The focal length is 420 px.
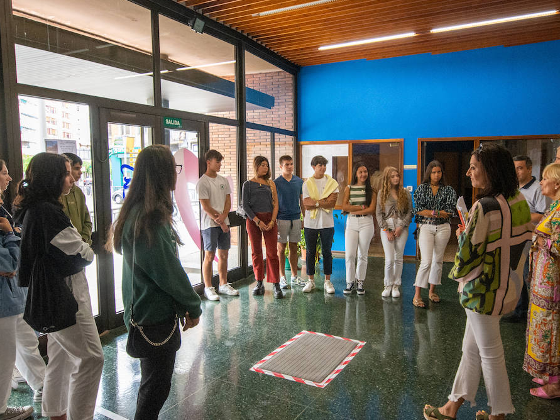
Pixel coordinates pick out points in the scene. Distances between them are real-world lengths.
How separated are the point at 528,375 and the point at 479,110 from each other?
15.4ft

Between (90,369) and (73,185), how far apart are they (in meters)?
1.76

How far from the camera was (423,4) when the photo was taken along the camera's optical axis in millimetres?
4821

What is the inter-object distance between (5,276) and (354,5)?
4433mm

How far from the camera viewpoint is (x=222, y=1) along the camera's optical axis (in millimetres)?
4868

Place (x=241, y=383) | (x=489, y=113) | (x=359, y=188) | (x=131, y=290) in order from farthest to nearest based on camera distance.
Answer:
1. (x=489, y=113)
2. (x=359, y=188)
3. (x=241, y=383)
4. (x=131, y=290)

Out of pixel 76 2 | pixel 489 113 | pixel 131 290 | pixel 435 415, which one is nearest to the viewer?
pixel 131 290

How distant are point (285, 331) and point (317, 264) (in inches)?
110

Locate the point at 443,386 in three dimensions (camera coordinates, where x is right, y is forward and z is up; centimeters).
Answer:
(117, 300, -126)

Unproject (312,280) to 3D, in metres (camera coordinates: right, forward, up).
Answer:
(0.43, 5.49, -0.91)

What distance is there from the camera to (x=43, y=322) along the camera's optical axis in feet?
7.01

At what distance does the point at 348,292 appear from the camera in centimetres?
528

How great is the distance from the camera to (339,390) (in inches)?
118

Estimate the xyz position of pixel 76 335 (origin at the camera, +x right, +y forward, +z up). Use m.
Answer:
(-1.08, 2.27, -0.66)

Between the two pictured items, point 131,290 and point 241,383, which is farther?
point 241,383

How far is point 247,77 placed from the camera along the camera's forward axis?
7.44 metres

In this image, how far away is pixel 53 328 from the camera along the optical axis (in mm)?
2162

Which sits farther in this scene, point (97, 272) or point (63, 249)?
point (97, 272)

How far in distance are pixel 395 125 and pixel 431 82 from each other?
35.2 inches

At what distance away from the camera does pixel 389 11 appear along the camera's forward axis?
199 inches

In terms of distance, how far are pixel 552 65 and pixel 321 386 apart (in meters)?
5.99

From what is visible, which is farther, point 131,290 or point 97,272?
point 97,272

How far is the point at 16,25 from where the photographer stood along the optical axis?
336 cm
